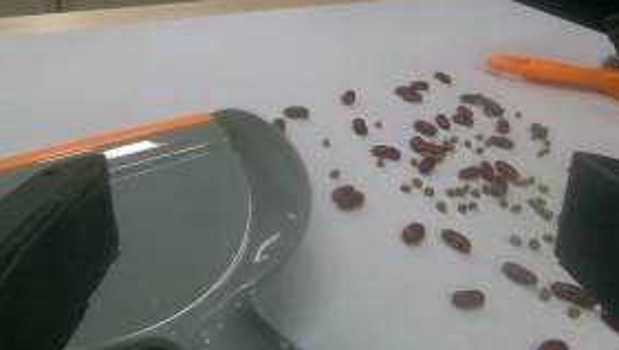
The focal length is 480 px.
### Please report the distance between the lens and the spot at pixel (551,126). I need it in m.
0.353 metres

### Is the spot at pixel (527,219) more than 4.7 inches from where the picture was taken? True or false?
True

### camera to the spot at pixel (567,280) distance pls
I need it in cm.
22.6 centimetres

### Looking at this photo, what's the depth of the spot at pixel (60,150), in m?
0.238 metres

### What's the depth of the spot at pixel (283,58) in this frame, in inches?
15.0 inches

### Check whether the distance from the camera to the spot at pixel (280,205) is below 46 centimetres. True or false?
True

